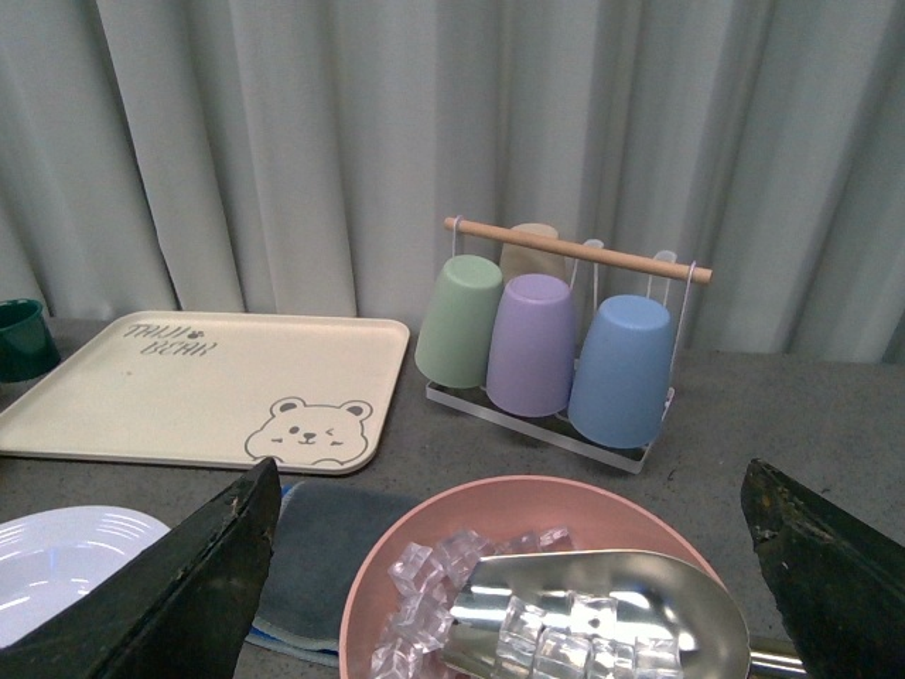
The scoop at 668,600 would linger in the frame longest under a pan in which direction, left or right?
right
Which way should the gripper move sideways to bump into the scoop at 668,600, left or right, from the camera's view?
right
